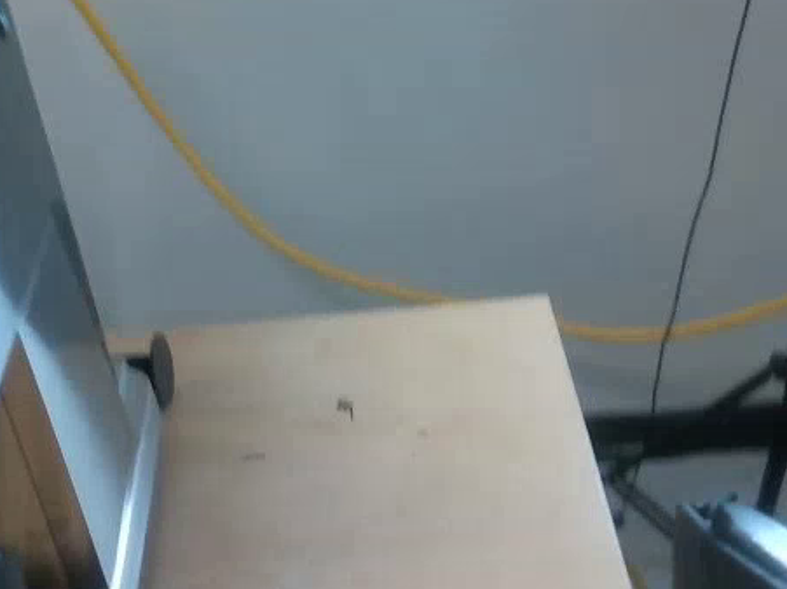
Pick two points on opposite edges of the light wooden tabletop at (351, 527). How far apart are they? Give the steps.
Actual size ≈ 27.7 cm
Edge pixels: (154, 527), (611, 527)
Apparent size = 611 - 154 = 457 px
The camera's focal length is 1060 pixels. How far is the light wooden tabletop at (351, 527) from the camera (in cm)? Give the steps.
Distance = focal length * actual size / apparent size = 1060 * 27.7 / 457 = 64.2 cm
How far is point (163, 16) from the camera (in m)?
1.078
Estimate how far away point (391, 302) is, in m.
1.333
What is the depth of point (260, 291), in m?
1.316
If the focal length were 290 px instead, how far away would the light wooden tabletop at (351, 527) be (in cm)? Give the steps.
Distance = focal length * actual size / apparent size = 290 * 27.7 / 457 = 17.6 cm
